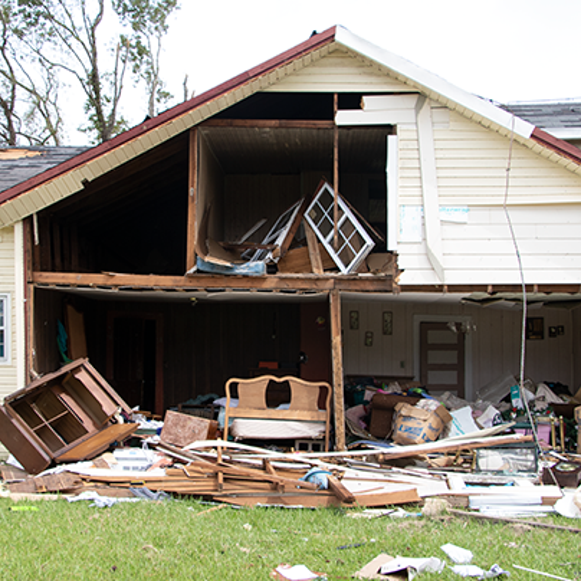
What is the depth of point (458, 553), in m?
5.23
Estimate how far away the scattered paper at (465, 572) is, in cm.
490.6
